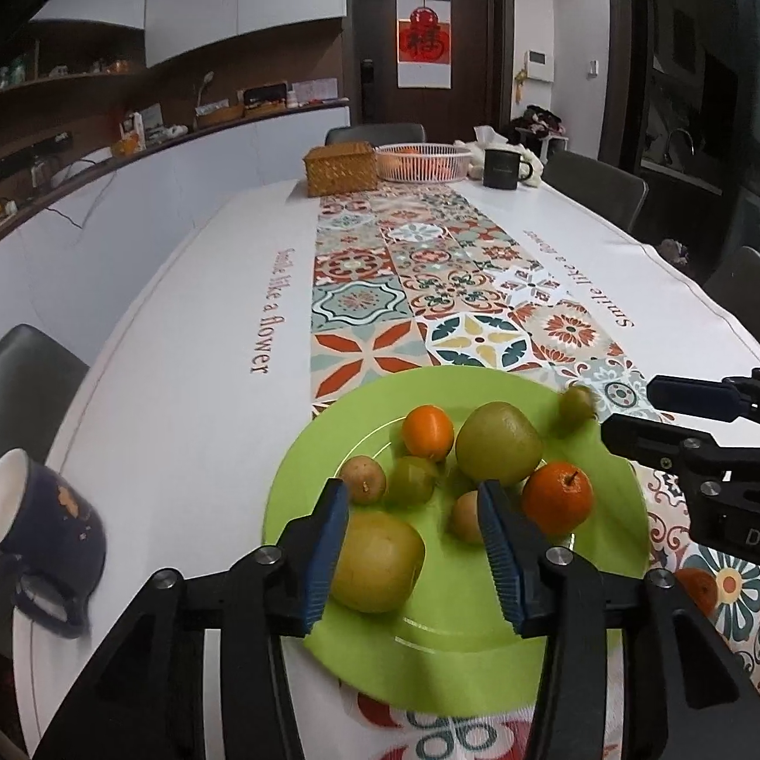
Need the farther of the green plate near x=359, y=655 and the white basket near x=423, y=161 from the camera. The white basket.
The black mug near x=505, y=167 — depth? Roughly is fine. 69 cm.
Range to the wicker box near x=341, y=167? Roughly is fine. 65 cm.
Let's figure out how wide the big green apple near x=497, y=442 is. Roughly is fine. 5 cm.
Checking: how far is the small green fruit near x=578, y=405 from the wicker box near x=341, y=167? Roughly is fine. 71 cm.
